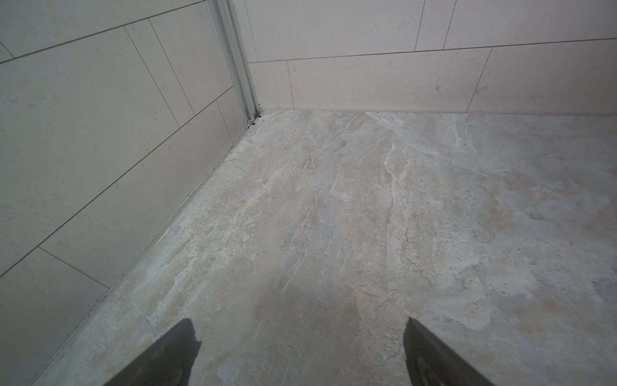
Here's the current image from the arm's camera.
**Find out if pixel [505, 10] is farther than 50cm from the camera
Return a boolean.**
False

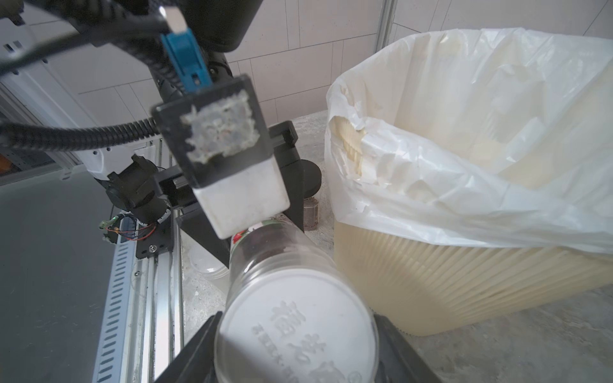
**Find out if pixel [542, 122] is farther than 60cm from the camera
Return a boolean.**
False

